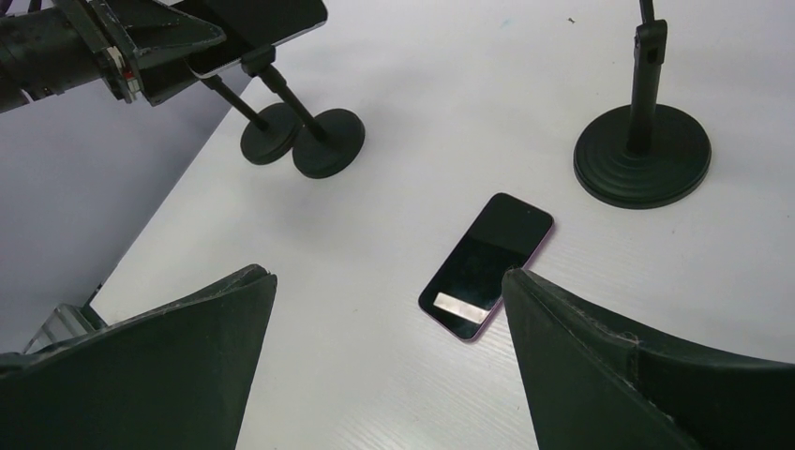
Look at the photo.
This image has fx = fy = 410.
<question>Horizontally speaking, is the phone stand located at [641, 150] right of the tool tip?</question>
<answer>Yes.</answer>
